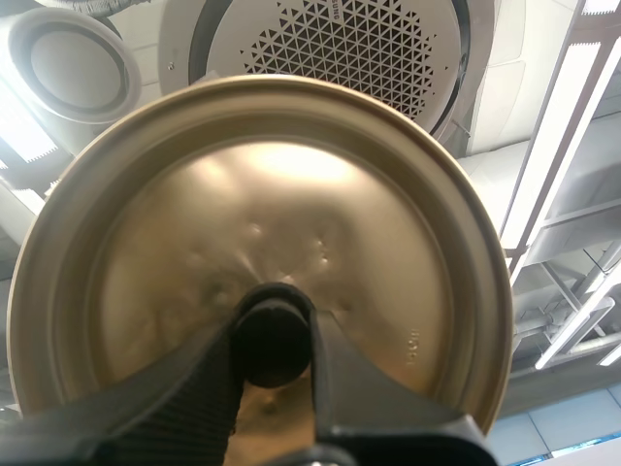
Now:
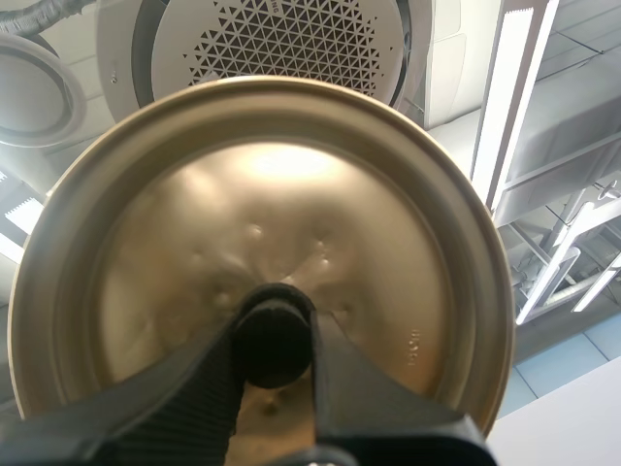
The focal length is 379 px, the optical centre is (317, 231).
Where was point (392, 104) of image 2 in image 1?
[438, 123]
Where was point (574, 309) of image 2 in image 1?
[601, 362]
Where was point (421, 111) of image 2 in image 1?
[468, 134]
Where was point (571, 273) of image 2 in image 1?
[602, 324]
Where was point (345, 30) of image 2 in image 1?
[403, 44]
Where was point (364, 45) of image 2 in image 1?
[419, 61]
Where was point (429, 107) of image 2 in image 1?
[474, 131]
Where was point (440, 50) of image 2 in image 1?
[495, 76]
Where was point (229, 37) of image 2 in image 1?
[287, 38]
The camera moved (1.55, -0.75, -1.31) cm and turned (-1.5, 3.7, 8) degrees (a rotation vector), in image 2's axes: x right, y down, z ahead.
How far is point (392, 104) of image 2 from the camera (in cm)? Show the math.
Same point in image 1: (438, 123)
Lens distortion: small
Without the rotation = (438, 123) rotated by (1.5, -3.7, -8) degrees = (396, 100)
Shift in x = 396 - 392 = 4 px, too small to triangulate
Depth by eye ≈ 144.5 cm
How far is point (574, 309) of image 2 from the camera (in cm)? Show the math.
Same point in image 1: (601, 362)
Lens distortion: small
Without the rotation = (601, 362) rotated by (1.5, -3.7, -8) degrees = (576, 309)
Shift in x = 576 - 574 = 2 px, too small to triangulate
Depth by eye ≈ 534.9 cm
